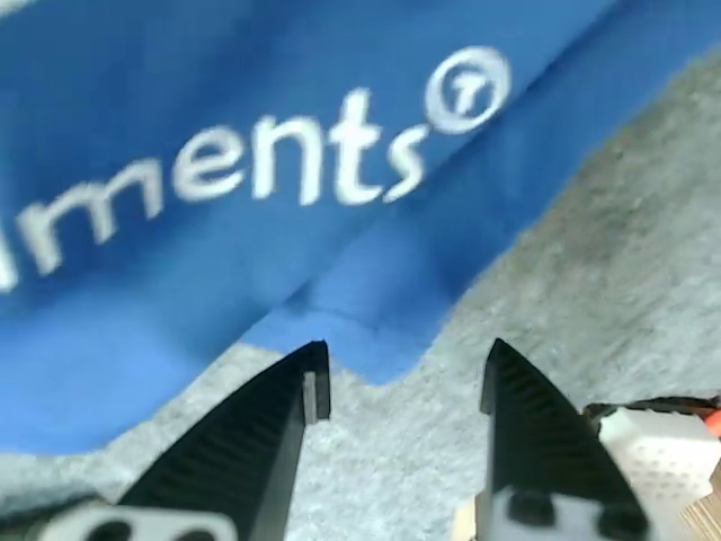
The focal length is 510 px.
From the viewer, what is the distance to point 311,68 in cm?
9.4

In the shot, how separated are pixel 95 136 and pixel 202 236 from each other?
28mm

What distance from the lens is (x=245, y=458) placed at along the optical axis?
0.298 feet

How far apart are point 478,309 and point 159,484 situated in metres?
0.09

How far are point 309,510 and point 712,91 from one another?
0.18m

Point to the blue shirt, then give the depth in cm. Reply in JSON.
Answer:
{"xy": [506, 215], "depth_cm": 12.5}

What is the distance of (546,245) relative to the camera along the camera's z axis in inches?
5.27

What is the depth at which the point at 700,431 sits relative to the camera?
198mm

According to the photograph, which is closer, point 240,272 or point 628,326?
point 240,272

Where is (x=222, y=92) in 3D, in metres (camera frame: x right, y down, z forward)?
(-0.023, -0.031, 0.094)

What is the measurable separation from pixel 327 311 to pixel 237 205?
1.57 inches

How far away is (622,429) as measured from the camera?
0.624 feet

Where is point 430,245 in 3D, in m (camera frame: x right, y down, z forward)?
(0.020, -0.005, 0.127)

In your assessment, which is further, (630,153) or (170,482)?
(630,153)

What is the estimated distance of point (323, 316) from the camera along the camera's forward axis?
13.5cm

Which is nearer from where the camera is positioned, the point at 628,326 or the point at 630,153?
the point at 630,153

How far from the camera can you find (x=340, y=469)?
0.18 m

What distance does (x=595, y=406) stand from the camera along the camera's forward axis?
0.623 feet
